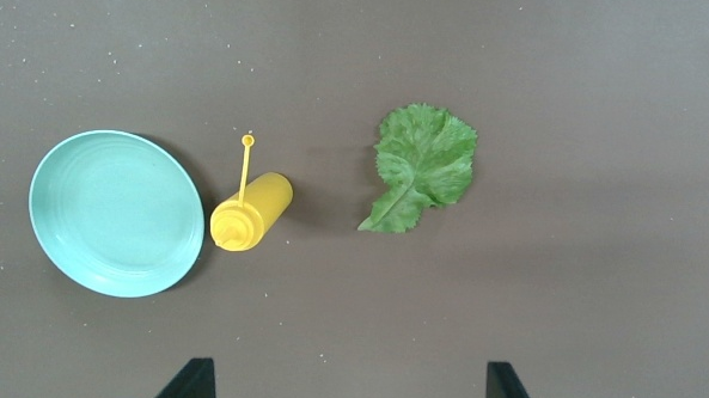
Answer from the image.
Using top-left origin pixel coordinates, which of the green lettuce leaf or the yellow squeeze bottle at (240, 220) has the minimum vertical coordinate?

the green lettuce leaf

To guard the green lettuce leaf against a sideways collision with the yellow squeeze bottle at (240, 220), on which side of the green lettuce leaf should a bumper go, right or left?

left

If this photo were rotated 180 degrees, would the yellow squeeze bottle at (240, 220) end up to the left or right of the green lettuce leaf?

right

